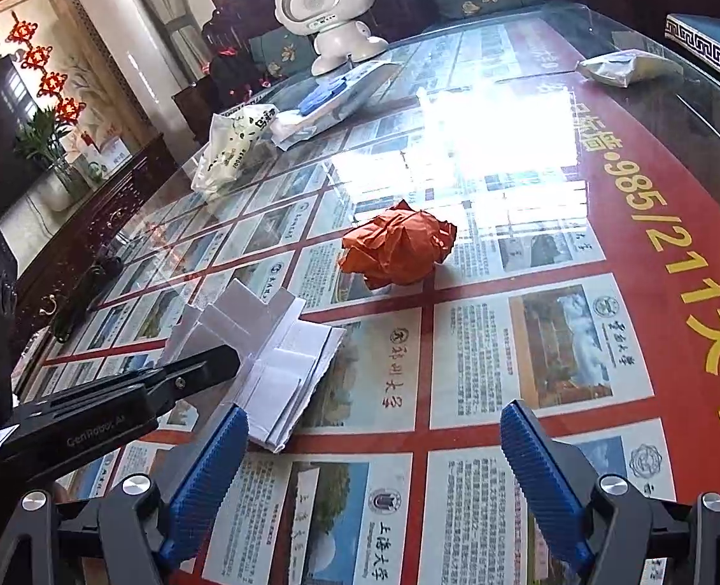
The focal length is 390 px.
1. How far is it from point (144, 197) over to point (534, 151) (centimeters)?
Around 188.1cm
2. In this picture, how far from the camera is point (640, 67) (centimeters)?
Around 28.2cm
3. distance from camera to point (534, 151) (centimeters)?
Around 27.2cm
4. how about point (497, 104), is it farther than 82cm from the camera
No
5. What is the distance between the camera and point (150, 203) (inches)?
Around 26.9in
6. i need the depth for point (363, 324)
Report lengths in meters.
Around 0.216m
